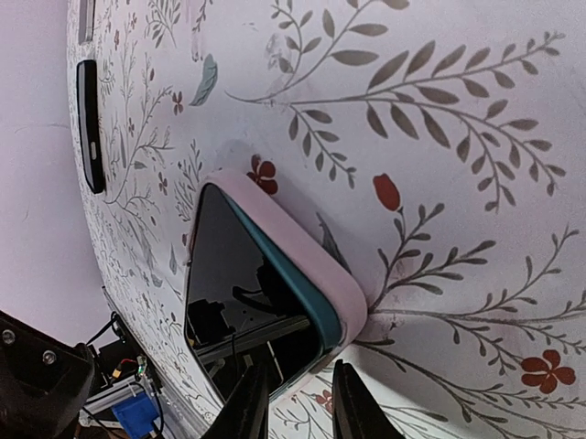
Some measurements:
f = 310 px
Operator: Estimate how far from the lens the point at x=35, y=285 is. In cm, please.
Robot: 50.1 cm
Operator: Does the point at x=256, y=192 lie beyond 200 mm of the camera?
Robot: no
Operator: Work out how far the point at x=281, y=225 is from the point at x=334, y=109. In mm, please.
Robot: 37 mm
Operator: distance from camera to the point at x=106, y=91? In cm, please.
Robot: 23.0 cm
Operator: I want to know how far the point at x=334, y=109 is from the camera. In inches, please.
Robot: 3.1 in
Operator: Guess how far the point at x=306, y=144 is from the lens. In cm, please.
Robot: 8.9 cm
